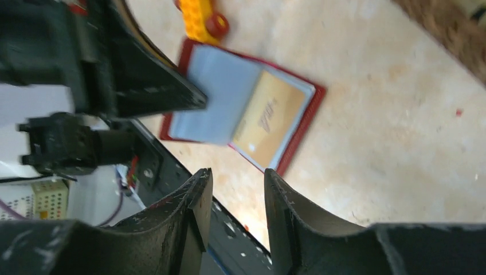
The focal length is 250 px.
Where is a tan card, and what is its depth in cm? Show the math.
Position in the image: (277, 99)
Endpoints: (246, 153), (286, 82)
Apparent size = √((286 - 246)² + (153 - 82)²) = 81 px
Real size ≈ 8.4 cm
Depth = focal length × real size / apparent size = 250 × 8.4 / 81 = 25.9 cm
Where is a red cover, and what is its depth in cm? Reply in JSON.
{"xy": [189, 43], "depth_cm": 20.9}
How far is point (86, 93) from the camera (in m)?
0.17
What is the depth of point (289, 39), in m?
0.24
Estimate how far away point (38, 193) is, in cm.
69.1
